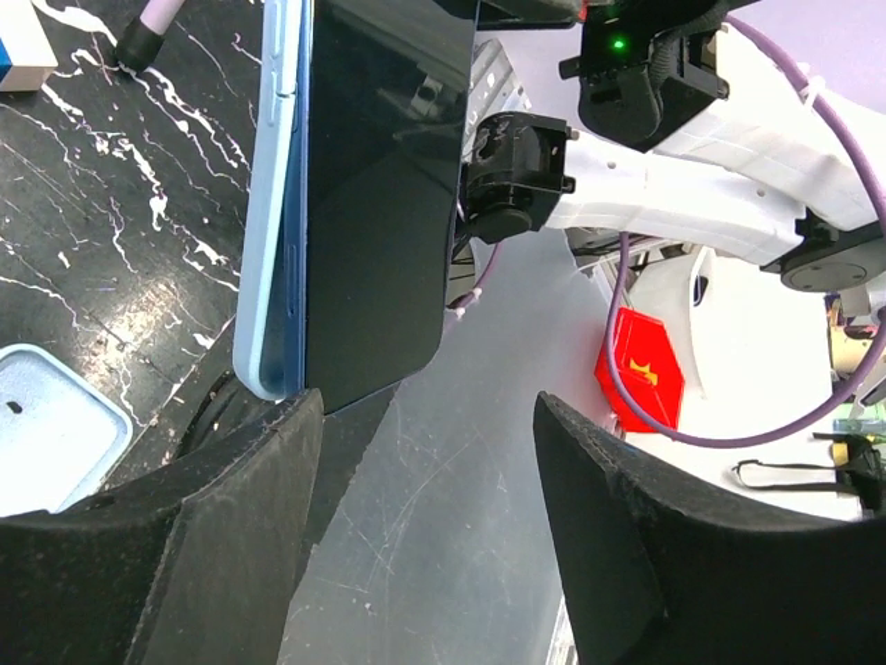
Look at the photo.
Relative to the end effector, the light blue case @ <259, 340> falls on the left.
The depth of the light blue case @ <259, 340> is 6 in.
